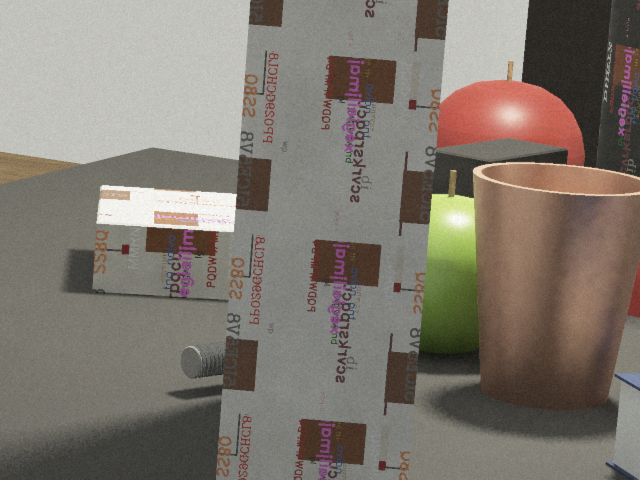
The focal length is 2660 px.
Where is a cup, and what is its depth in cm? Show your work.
Pixel: (553, 280)
Opposite edges: (477, 285), (633, 285)
Size in the image = 633 - 477 = 156 px
Physical size ≈ 5.6 cm
Depth = focal length · physical size / size in the image = 2660 · 5.6 / 156 = 95.5 cm
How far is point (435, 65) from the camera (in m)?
0.725
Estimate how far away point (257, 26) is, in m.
0.725
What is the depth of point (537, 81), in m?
3.230
